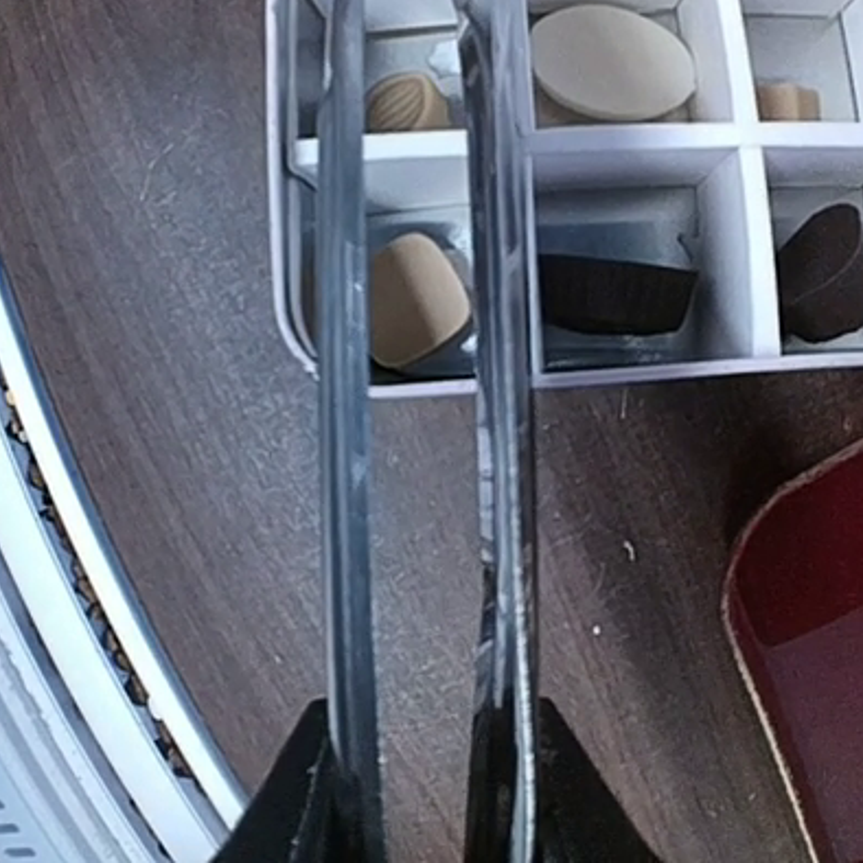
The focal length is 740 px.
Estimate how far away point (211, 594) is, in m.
0.20
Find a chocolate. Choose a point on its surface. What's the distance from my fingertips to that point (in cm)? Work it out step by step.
Where the fingertips would meet: at (432, 729), depth ≈ 9.2 cm
Chocolate: at (616, 298), depth ≈ 14.9 cm
Ahead = object depth − fingertip depth = 14.9 − 9.2 = 5.7 cm
Right of the fingertips ≈ 3.9 cm
Down from the fingertips ≈ -6.1 cm
Straight-line distance = √(ahead² + right² + down²) = √(5.7² + 3.9² + (-6.1)²) = 9.2 cm
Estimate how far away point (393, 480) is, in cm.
18.8
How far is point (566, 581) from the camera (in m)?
0.18
